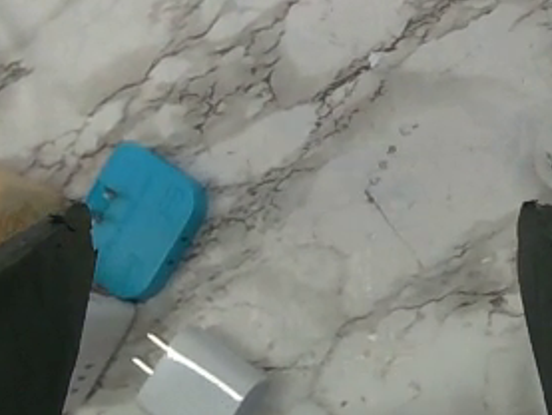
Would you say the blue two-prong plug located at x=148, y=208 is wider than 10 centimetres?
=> no
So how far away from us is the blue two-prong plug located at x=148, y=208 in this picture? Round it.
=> Approximately 14 inches.
